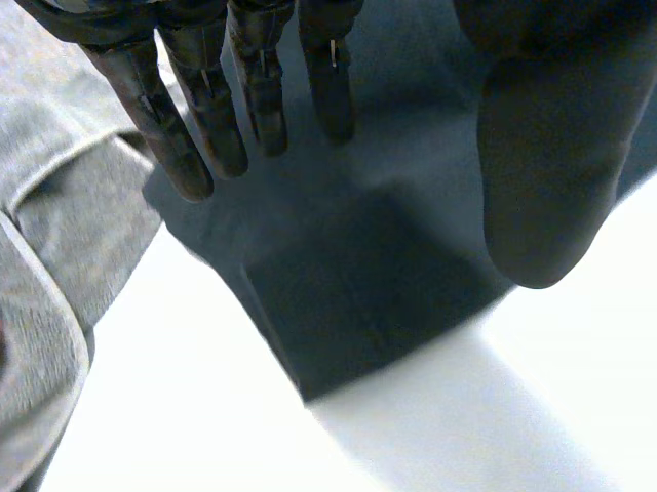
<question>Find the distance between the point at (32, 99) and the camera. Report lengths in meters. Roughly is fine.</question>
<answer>Around 0.36m</answer>
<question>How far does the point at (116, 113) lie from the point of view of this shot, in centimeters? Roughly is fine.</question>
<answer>Around 38cm</answer>
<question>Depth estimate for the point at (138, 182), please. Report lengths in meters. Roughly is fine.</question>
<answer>Around 0.35m</answer>
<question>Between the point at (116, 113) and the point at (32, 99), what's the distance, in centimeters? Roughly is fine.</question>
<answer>Around 7cm</answer>
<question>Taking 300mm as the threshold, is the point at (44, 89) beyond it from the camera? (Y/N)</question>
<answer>Y</answer>
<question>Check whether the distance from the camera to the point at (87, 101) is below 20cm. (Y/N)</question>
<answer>N</answer>
